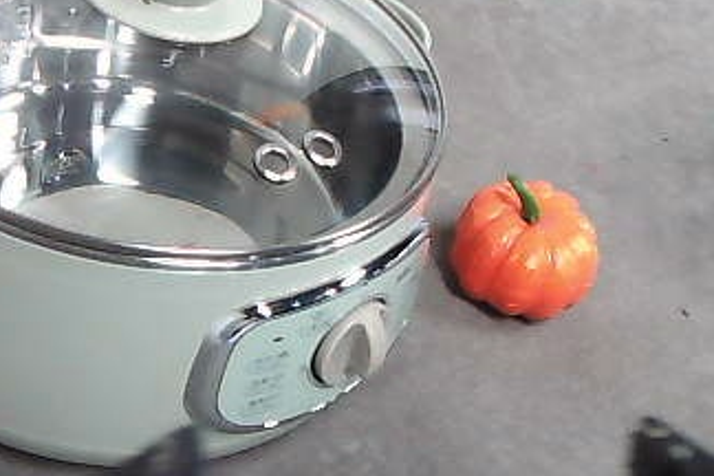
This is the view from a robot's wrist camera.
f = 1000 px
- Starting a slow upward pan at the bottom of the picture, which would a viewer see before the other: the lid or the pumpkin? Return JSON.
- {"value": "the pumpkin"}
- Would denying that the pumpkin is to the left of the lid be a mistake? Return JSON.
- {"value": "no"}
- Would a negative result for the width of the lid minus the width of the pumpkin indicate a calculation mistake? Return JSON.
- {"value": "yes"}
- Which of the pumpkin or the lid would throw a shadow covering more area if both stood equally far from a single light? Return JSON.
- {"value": "the lid"}
